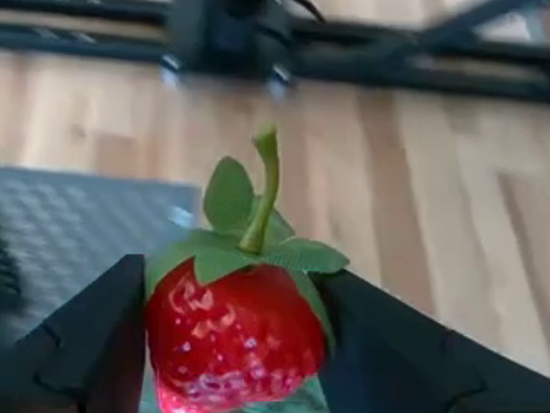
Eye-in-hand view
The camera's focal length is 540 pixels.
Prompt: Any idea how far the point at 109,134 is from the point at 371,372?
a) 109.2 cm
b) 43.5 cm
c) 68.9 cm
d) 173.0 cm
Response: b)

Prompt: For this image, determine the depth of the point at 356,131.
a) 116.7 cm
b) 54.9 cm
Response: b)

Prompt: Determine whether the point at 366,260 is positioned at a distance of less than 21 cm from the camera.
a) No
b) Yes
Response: a)

